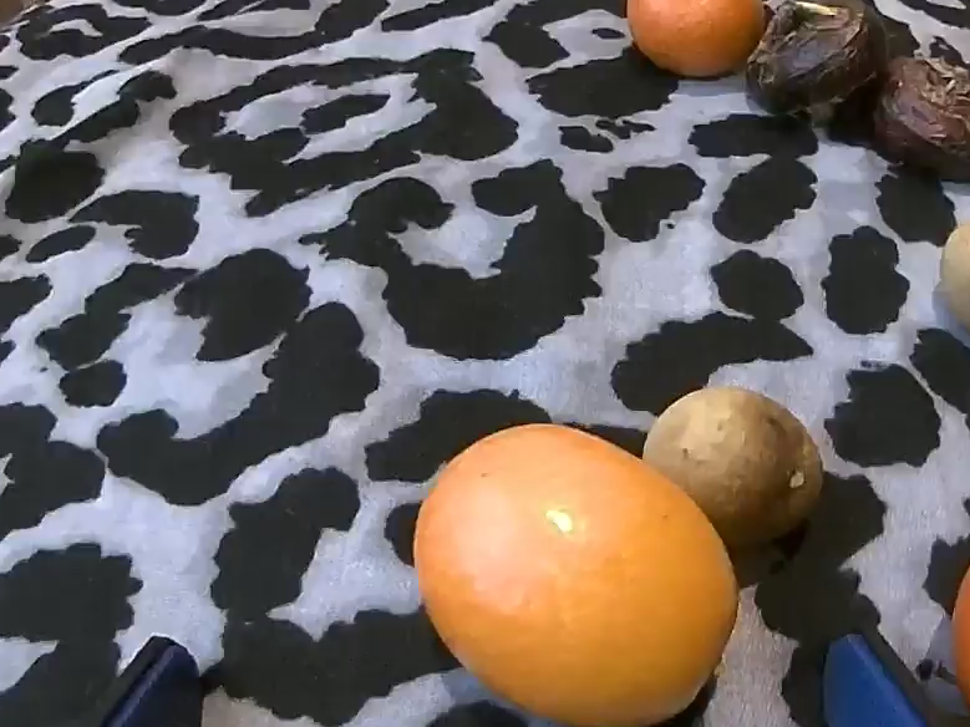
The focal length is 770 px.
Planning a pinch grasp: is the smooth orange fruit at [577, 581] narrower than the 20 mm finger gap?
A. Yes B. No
B
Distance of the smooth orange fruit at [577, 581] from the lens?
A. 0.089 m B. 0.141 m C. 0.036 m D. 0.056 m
A
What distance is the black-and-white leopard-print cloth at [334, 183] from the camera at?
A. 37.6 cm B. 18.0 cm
B
